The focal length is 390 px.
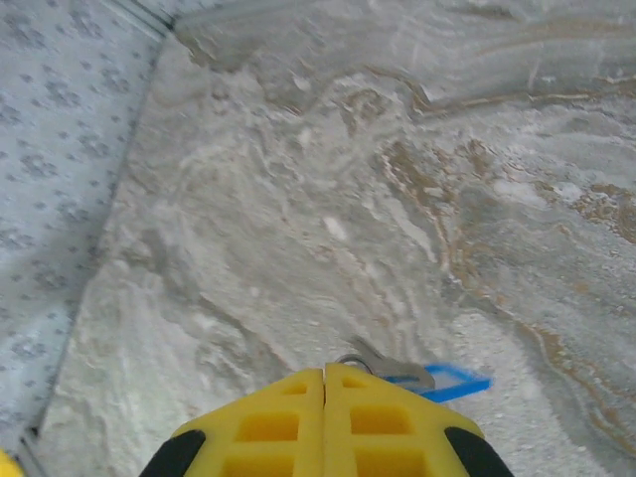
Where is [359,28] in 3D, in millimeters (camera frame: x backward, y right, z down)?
(-401, 42, -219)

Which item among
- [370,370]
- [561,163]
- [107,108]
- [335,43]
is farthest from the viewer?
[107,108]

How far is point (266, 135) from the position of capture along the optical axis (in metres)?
0.447

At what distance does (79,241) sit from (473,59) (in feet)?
2.134

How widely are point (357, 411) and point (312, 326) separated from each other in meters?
0.292

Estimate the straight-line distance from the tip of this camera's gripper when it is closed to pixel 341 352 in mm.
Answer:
252

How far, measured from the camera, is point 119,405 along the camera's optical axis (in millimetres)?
505

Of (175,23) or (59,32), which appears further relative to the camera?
(175,23)

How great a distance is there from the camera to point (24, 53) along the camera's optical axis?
21.58 inches

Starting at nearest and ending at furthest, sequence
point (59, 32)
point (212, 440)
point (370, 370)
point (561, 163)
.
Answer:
1. point (212, 440)
2. point (561, 163)
3. point (370, 370)
4. point (59, 32)

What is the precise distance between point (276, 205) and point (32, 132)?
431mm

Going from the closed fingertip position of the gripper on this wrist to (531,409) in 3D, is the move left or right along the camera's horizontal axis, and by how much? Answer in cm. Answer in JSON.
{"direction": "right", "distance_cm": 13.7}

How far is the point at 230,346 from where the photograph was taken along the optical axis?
41.3 centimetres

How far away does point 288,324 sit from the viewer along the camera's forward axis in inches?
14.76

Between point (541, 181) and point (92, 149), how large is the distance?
659mm

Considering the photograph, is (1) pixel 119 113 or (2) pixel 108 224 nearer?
(2) pixel 108 224

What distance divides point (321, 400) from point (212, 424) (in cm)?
2.0

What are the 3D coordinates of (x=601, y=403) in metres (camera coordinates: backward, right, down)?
(-0.231, 0.169, 0.099)

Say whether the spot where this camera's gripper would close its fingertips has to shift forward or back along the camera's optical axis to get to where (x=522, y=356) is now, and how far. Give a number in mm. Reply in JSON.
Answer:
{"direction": "forward", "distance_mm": 166}

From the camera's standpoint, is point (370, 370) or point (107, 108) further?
point (107, 108)

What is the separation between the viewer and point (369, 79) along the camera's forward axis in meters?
0.379

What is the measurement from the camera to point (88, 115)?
2.056 ft

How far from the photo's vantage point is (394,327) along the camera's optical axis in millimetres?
315

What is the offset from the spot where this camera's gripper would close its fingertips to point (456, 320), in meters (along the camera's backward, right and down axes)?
(-0.194, 0.101, 0.025)

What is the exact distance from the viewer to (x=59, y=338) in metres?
0.659

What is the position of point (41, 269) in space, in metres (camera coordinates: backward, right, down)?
(-0.617, -0.447, 0.050)

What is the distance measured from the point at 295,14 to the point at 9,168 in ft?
1.527
